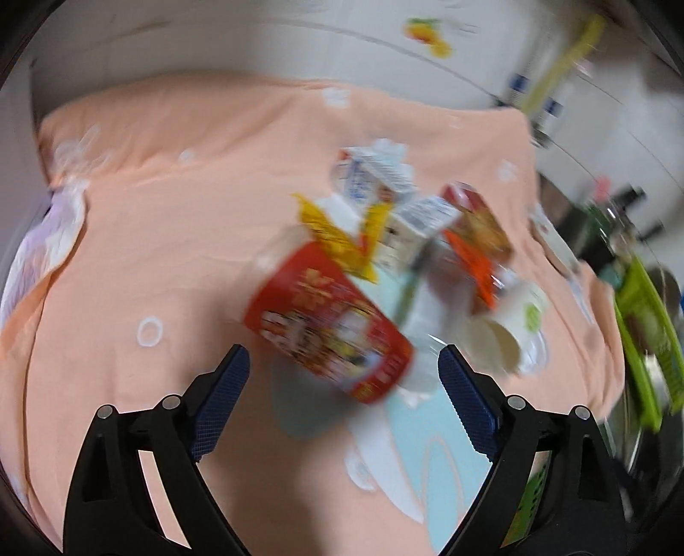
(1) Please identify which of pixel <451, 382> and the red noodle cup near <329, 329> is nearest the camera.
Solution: pixel <451, 382>
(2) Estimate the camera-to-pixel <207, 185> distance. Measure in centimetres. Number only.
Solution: 29.4
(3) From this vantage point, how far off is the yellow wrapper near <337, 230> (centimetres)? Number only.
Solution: 19.7
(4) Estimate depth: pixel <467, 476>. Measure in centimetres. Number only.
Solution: 16.1
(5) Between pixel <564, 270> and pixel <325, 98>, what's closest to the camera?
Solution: pixel <325, 98>
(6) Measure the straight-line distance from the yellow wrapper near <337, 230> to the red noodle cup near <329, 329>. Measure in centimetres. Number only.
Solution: 8.0
